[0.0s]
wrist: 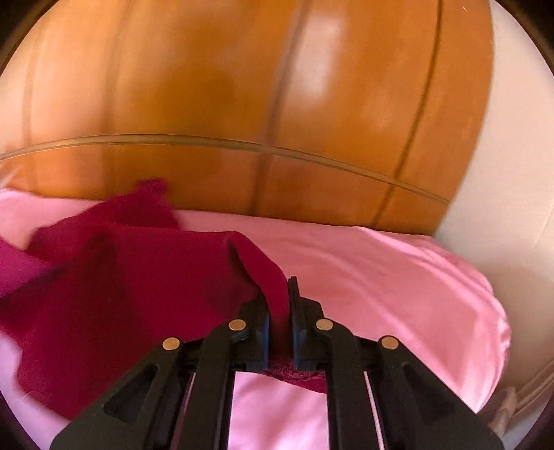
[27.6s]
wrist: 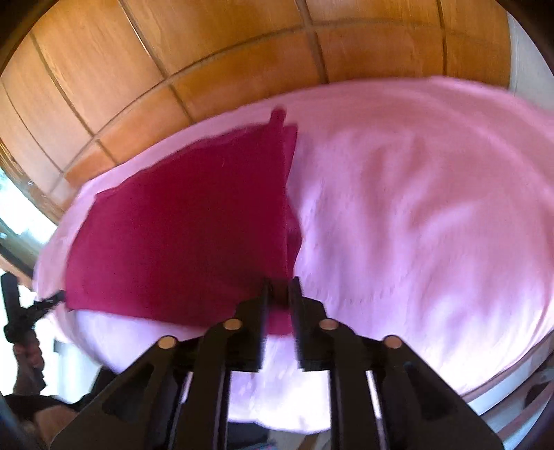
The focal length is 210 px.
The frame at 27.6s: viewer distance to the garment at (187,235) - 0.181 meters
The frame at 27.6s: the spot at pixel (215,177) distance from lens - 0.201 meters
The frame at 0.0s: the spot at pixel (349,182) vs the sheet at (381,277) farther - the spot at pixel (349,182)
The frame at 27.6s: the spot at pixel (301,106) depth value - 0.339 meters
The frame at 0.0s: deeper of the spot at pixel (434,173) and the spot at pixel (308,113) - the spot at pixel (434,173)
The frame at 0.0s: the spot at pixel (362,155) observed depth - 0.474 meters
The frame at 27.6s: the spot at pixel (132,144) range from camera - 0.544 meters
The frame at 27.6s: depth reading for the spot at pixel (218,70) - 0.387 meters
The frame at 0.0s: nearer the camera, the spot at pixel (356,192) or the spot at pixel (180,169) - the spot at pixel (180,169)
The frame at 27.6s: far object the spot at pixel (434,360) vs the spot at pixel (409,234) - the spot at pixel (409,234)
